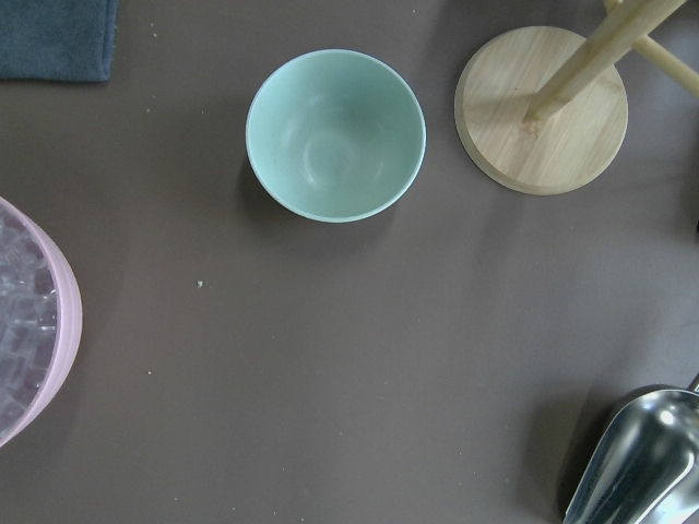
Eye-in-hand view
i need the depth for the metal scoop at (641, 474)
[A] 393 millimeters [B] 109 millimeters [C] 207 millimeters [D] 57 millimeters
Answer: A
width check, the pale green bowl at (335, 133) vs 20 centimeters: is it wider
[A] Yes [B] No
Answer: B
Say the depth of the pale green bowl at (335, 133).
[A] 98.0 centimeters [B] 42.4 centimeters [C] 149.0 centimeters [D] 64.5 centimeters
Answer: B
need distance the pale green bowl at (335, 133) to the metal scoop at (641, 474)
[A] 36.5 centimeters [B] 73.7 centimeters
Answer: A
